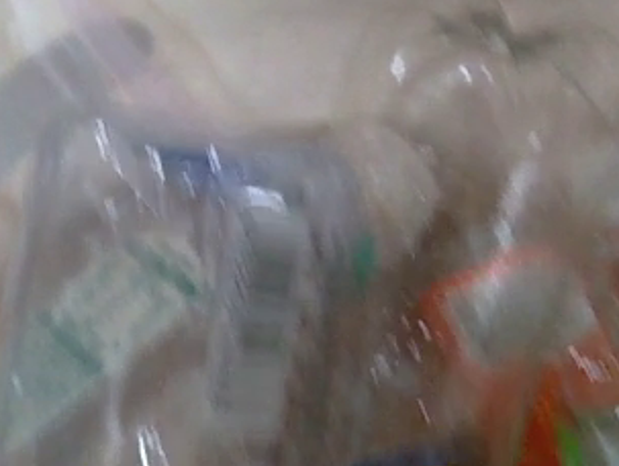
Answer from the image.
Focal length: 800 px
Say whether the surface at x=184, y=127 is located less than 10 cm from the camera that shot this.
No.
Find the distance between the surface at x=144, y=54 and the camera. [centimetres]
Somewhere near 18.4 cm.
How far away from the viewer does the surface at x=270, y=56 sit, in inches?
Estimated at 8.3 in.
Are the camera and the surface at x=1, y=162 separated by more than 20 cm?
No.
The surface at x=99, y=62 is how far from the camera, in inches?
Its depth is about 6.9 in.
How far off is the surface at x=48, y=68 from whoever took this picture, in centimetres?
Looks like 16.4 cm.
